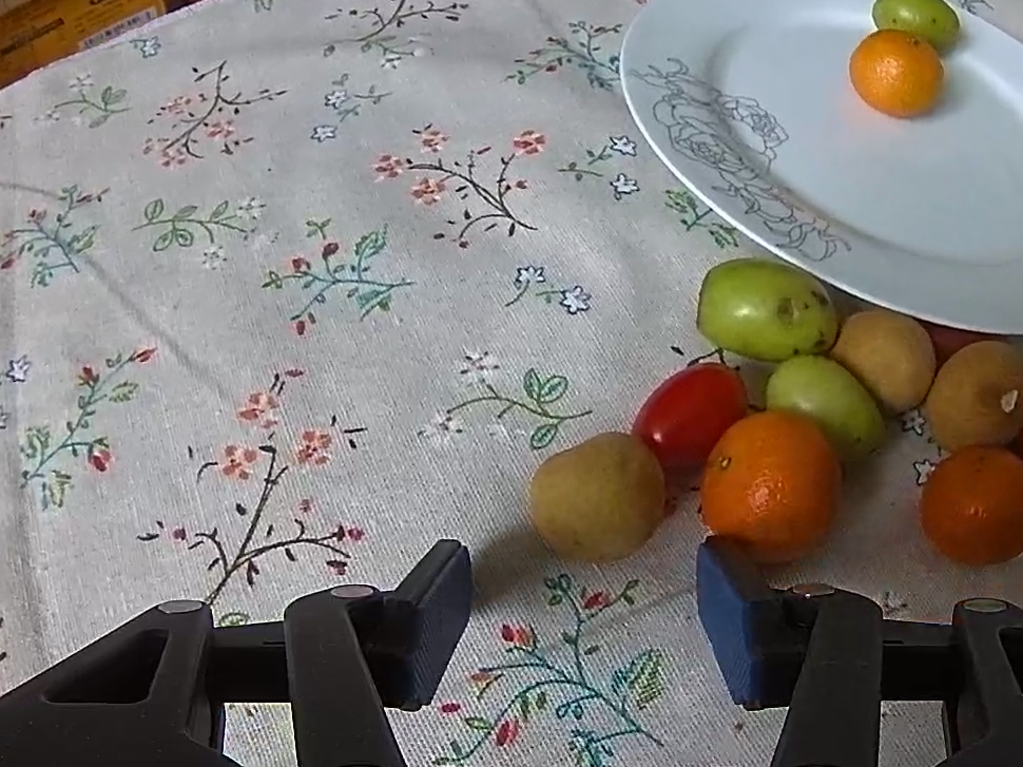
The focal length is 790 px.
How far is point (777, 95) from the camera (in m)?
0.267
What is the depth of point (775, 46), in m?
0.286
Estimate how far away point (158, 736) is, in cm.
6.2
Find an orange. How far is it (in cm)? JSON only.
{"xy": [769, 485], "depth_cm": 16.1}
